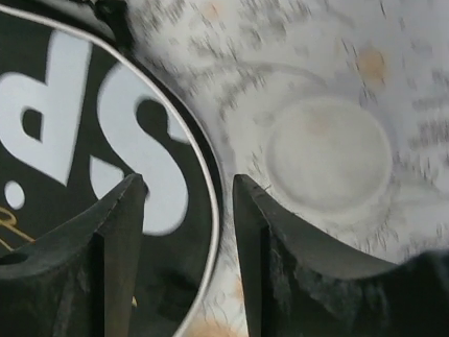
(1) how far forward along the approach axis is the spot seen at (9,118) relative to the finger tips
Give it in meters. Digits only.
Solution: 0.114
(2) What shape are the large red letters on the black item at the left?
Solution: The large letters on the black item are white and rounded, not red.
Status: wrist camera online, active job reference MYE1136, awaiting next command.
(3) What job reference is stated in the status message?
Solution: MYE1136
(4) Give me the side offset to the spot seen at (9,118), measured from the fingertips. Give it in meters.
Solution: left: 0.126
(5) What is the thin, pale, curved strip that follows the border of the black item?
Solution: A light-coloured edging
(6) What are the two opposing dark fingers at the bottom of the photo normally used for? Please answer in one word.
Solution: Gripping
